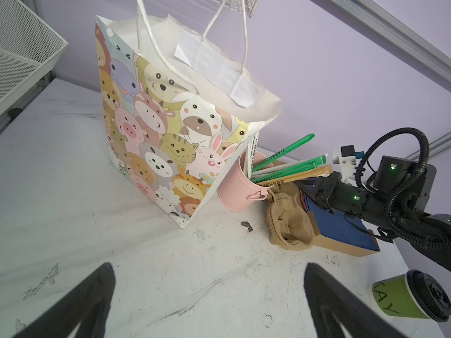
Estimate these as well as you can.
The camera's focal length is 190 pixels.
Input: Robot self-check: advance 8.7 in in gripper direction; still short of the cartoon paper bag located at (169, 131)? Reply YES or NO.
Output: NO
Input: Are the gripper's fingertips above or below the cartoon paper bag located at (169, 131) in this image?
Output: below
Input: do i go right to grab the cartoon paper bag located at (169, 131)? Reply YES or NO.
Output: NO
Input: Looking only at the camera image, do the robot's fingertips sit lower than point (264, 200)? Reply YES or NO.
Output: YES
